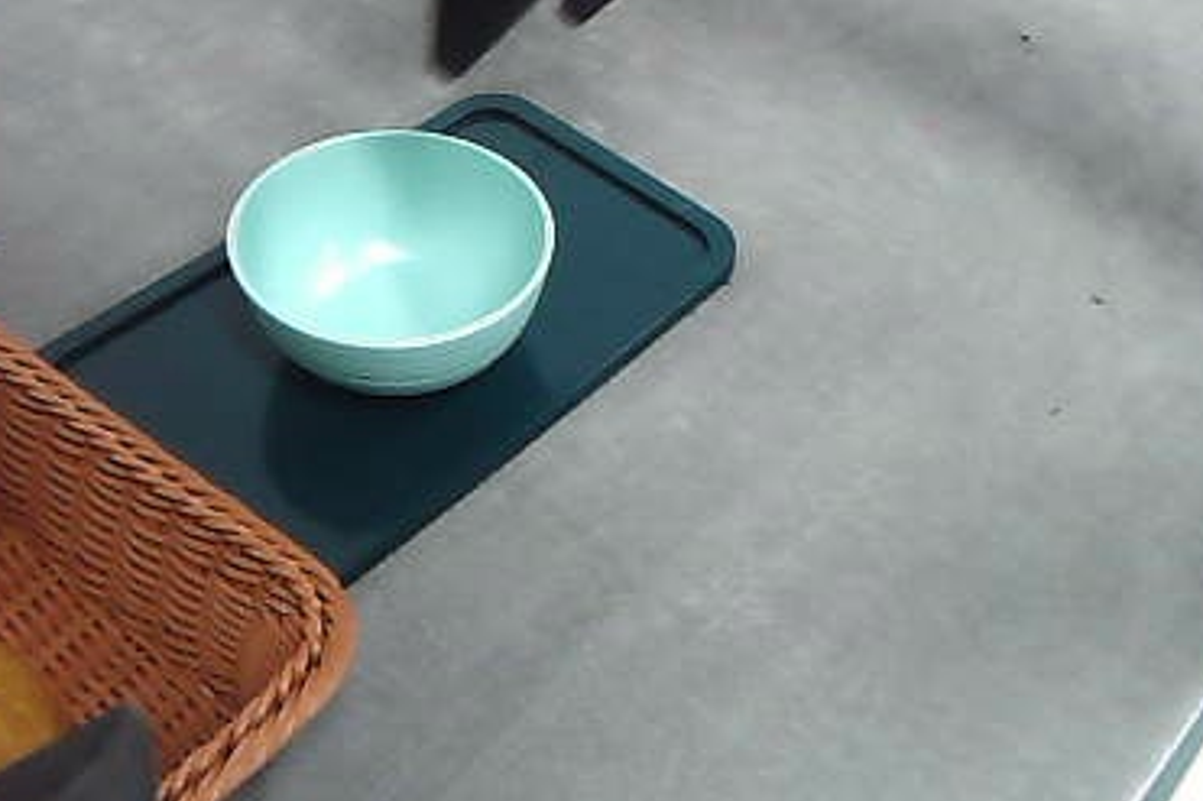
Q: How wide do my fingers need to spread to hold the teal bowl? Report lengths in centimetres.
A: 12
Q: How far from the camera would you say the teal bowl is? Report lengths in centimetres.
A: 61
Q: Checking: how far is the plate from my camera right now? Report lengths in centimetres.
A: 65
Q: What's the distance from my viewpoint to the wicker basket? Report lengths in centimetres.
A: 48
